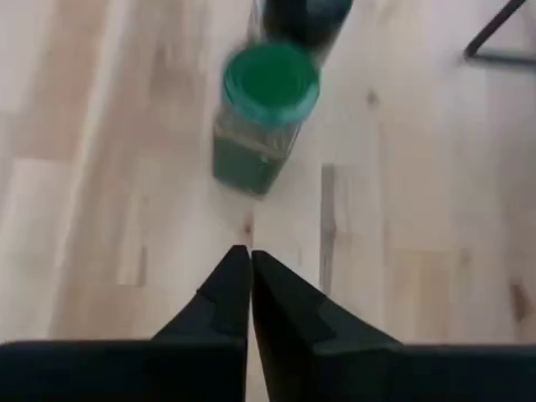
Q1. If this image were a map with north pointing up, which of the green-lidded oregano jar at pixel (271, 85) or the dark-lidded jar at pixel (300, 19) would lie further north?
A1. the dark-lidded jar

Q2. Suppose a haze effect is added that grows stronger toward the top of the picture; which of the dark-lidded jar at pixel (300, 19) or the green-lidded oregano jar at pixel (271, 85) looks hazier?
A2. the dark-lidded jar

